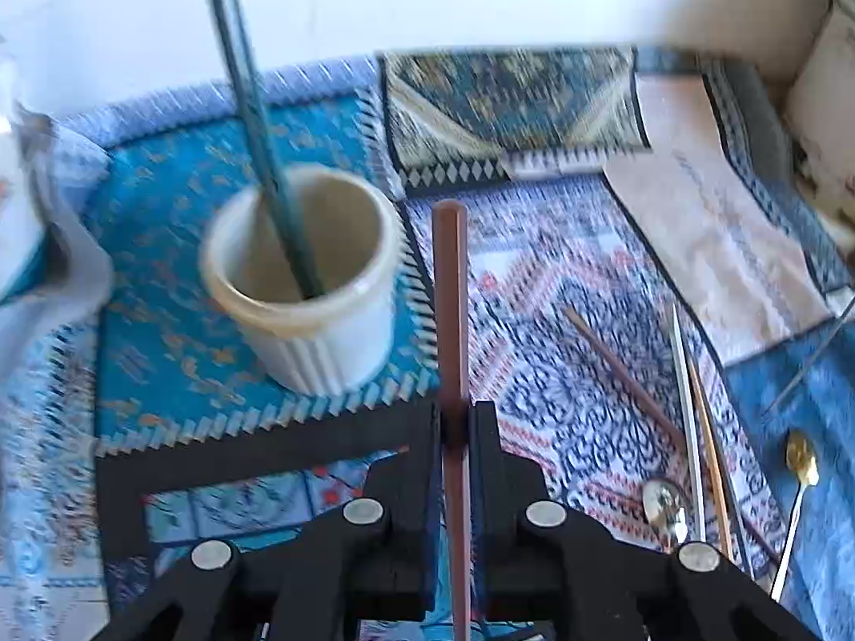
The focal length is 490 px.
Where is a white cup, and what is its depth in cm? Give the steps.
Location: (321, 346)
Endpoints: (242, 332), (398, 217)
Size in pixels = sqrt((398 - 242)^2 + (332 - 217)^2) = 194 px
Real size: about 8.6 cm
Distance = focal length * real size / size in pixels = 490 * 8.6 / 194 = 21.7 cm
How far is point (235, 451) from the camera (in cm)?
24.0
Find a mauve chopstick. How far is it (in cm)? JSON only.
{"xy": [455, 412], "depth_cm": 11.4}
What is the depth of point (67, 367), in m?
0.247
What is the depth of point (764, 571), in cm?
22.2
